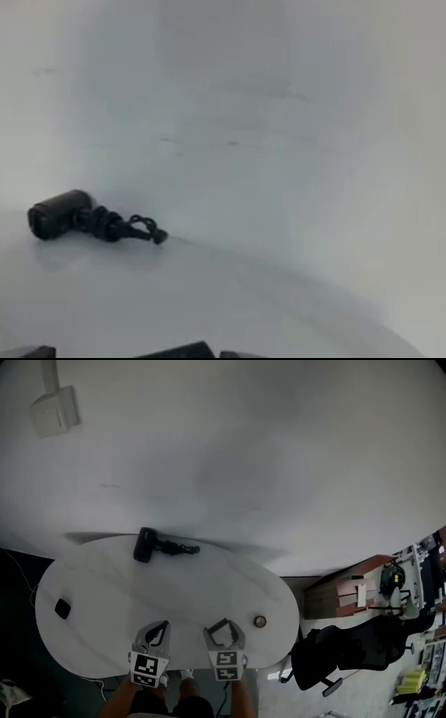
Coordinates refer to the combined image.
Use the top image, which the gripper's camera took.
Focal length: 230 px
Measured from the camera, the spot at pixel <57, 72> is 14.6 inches away.
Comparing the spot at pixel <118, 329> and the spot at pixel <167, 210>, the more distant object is the spot at pixel <167, 210>.
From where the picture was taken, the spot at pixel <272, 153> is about 15.3 inches away.
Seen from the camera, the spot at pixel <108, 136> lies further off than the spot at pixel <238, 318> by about 5.6 inches.
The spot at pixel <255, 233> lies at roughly 16.2 inches from the camera.
